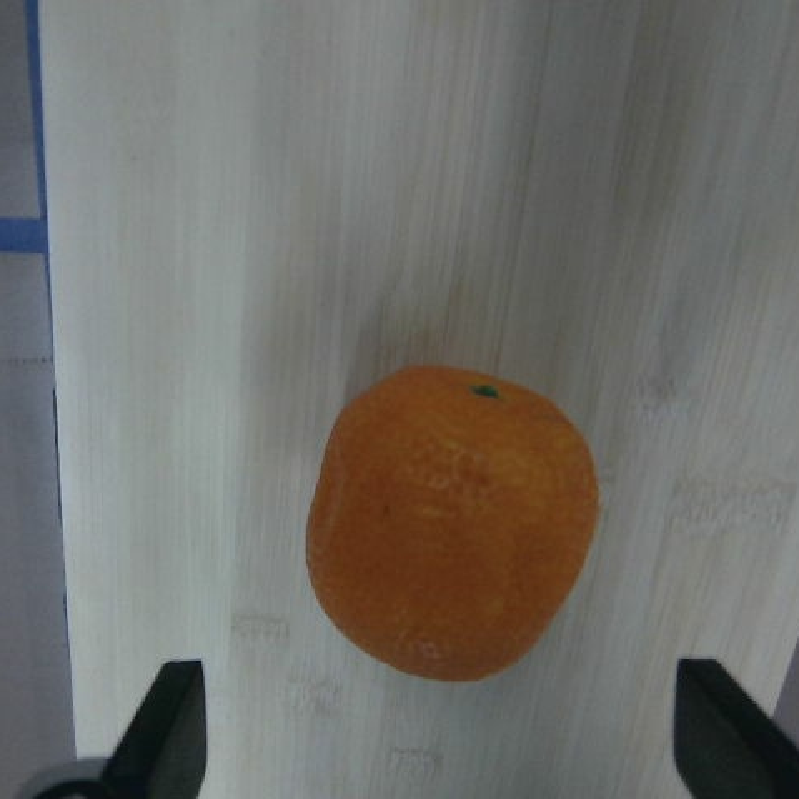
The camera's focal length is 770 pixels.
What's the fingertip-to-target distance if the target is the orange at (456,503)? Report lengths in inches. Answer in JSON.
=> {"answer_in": 1.5}
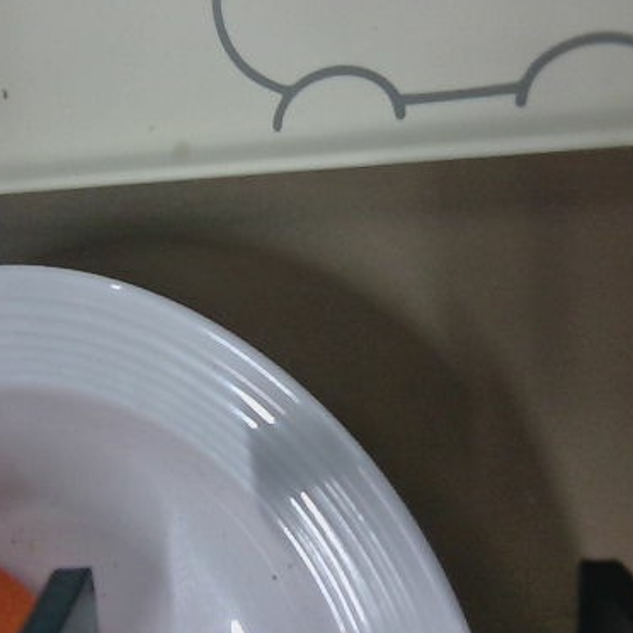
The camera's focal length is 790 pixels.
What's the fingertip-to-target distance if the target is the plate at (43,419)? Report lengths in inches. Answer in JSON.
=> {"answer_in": 3.5}
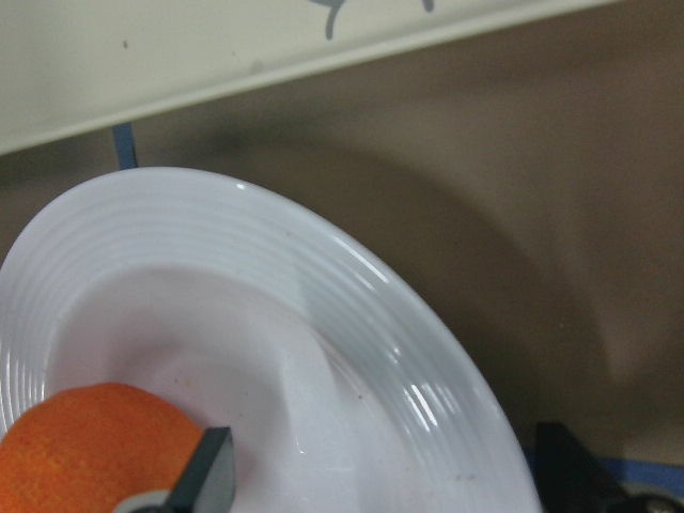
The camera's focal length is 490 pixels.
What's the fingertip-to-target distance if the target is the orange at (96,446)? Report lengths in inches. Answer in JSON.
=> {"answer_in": 3.5}
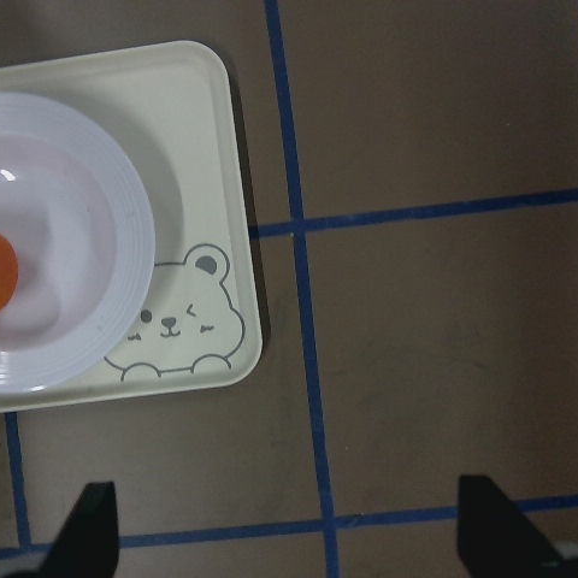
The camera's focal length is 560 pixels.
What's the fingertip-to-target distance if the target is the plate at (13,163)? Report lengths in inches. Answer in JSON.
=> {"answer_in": 14.6}
